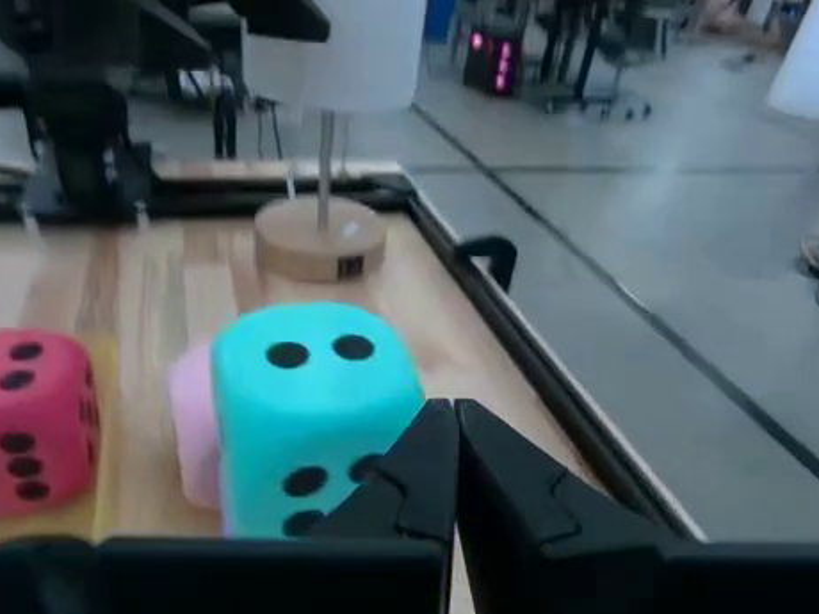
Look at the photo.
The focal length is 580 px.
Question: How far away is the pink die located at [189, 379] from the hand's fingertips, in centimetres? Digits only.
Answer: 25.6

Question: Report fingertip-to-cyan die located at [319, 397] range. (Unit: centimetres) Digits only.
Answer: 10.9

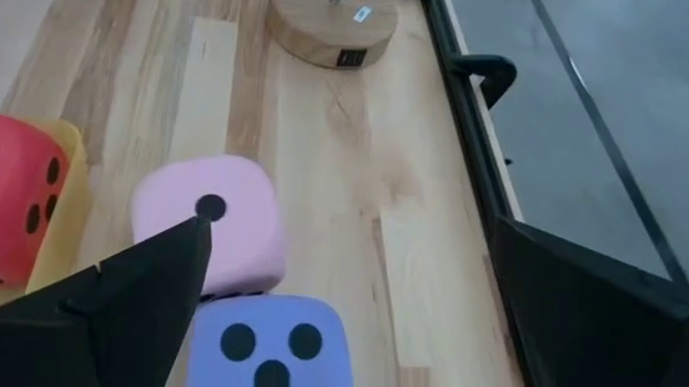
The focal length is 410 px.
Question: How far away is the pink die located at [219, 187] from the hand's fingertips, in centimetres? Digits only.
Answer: 14.0

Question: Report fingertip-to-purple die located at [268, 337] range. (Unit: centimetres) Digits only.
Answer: 11.4

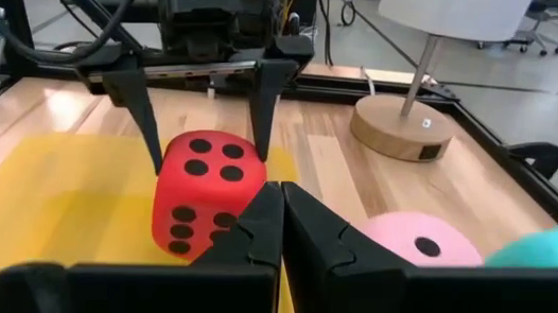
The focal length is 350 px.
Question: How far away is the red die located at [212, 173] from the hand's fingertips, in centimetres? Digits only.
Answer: 13.8

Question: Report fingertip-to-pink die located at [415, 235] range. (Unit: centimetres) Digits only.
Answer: 18.2

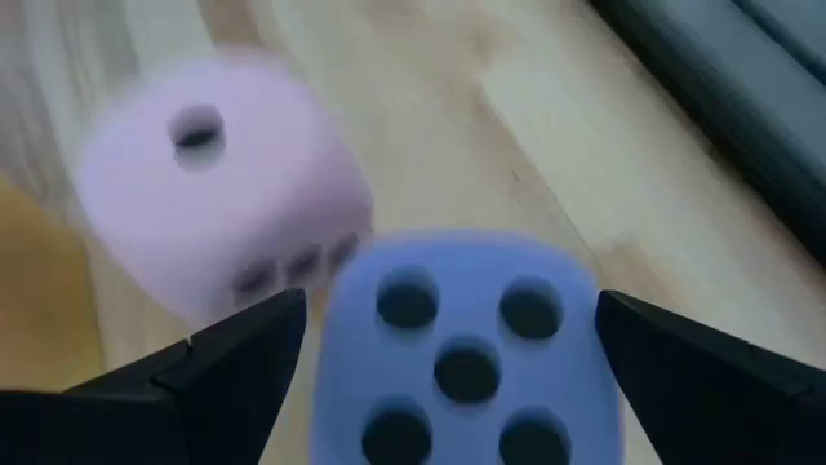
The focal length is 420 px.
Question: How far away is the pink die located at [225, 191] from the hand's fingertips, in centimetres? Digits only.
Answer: 7.8

